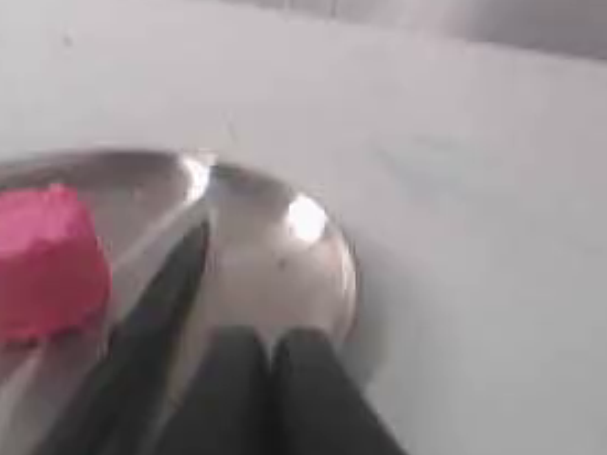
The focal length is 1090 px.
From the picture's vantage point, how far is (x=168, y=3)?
824 mm

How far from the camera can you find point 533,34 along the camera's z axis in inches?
31.83

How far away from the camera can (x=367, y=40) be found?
748 millimetres

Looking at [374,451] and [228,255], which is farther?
[228,255]

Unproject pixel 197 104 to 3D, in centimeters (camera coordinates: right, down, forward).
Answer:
(-6.5, -7.5, 66.0)

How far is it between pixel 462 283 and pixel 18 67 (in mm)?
373

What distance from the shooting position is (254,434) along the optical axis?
101 millimetres

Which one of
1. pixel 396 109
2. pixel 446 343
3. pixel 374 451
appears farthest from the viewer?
pixel 396 109

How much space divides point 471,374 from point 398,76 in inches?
11.83

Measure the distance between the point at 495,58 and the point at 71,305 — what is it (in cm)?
36.2

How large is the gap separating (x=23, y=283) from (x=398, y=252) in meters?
0.171

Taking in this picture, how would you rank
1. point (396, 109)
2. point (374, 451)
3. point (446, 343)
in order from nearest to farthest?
1. point (374, 451)
2. point (446, 343)
3. point (396, 109)

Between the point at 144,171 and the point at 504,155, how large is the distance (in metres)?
0.196

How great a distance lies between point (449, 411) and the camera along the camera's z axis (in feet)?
1.367

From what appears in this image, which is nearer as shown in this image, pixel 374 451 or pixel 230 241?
pixel 374 451

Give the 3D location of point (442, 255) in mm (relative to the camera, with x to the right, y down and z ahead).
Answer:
(64, 12, 510)

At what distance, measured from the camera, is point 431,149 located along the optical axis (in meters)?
0.603

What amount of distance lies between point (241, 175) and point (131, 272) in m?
0.089

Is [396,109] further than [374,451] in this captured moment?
Yes

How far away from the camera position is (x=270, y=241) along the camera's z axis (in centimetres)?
53.8

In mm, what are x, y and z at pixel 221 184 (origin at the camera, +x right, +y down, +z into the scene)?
(-44, -23, 579)

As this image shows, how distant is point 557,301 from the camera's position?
0.476m

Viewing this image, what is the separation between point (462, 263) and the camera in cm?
50.2
